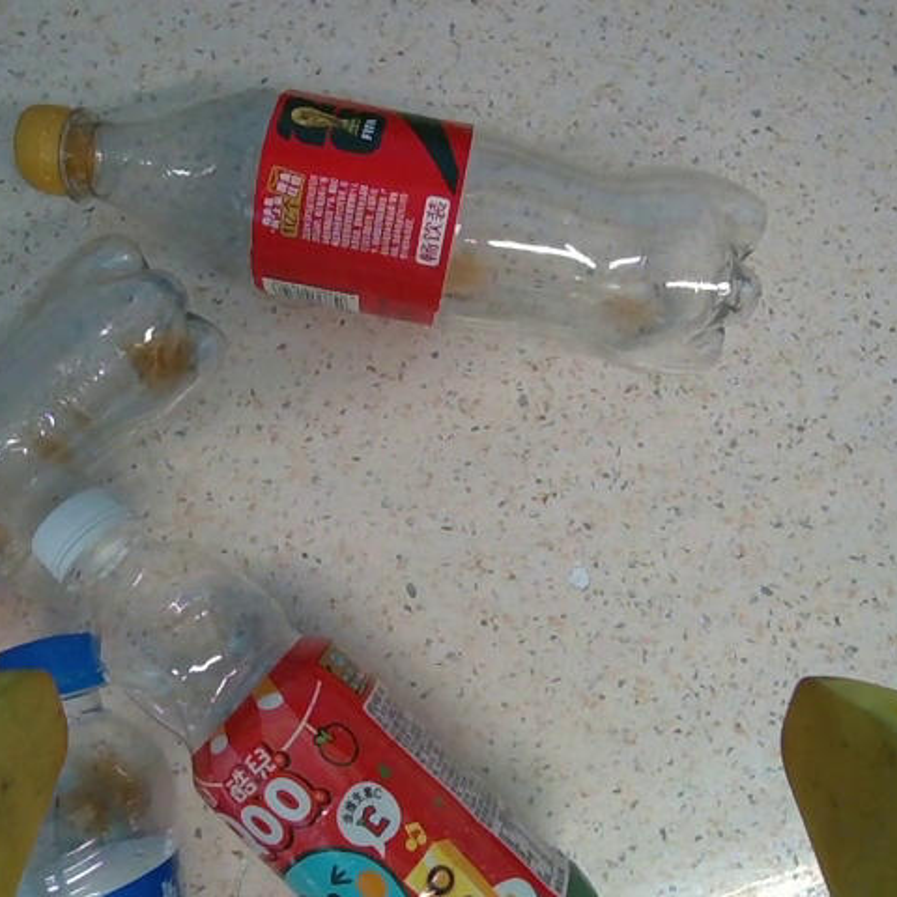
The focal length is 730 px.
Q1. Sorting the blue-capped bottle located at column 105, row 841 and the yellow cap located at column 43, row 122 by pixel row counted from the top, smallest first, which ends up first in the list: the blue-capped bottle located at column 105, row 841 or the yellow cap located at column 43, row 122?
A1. the yellow cap

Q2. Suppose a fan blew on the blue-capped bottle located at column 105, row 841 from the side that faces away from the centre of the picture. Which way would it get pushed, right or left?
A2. right

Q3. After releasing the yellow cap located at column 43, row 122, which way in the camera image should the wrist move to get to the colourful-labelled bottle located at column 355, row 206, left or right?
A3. right

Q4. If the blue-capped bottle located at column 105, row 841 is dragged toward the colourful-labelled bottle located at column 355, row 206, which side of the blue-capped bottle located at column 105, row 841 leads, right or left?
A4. right

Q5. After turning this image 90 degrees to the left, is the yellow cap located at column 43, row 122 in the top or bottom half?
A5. bottom

